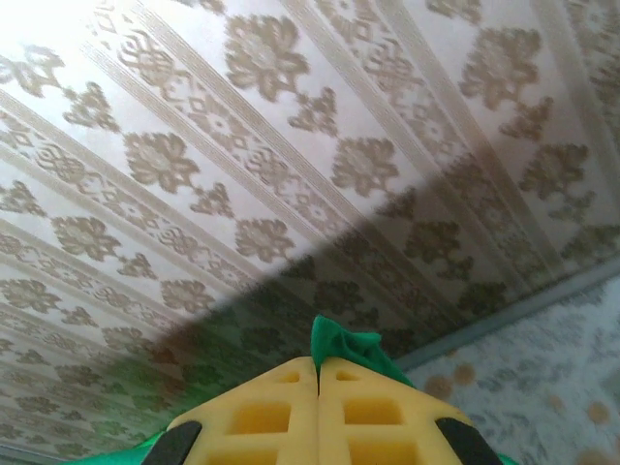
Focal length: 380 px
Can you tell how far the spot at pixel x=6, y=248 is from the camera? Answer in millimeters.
421 millimeters

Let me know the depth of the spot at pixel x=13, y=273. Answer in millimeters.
447 millimeters

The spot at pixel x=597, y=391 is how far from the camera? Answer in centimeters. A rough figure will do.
38 centimeters

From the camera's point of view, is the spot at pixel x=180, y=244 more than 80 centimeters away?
Nope

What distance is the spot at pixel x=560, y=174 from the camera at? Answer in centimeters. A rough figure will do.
38 centimeters

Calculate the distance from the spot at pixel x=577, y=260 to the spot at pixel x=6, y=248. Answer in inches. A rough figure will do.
27 inches

